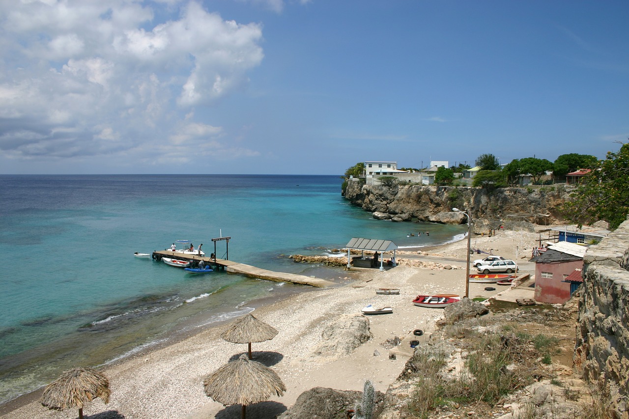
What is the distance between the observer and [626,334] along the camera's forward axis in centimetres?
581

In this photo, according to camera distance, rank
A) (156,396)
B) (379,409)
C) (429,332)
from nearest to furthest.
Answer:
(379,409), (156,396), (429,332)

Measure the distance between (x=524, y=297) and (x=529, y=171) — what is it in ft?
169

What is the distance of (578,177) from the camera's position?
59.9 metres

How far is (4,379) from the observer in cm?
1667

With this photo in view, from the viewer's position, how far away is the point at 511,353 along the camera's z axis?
10.2 m

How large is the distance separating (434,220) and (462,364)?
2365 inches

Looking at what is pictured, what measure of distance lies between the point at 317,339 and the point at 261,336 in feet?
13.5

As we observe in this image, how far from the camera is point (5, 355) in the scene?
18844 mm

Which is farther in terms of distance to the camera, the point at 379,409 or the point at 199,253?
the point at 199,253

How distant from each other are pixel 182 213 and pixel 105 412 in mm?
65277

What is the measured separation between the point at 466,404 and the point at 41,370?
61.9 feet

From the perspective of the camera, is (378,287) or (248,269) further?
(248,269)

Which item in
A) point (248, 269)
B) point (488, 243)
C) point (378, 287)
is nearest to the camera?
point (378, 287)

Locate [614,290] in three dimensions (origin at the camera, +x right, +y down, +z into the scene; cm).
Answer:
(515, 139, 641)

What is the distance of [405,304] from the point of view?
23.2 m

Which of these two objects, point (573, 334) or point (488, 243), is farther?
point (488, 243)

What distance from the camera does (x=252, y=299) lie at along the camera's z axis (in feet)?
90.8

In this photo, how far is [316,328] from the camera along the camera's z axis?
67.0ft

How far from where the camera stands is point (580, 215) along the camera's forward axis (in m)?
19.2

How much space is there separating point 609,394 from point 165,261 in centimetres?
3805

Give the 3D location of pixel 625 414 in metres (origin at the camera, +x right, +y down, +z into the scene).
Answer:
(4.61, 3.04, 5.52)

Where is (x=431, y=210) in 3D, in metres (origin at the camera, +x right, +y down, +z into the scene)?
(22.21, 0.19, 70.94)
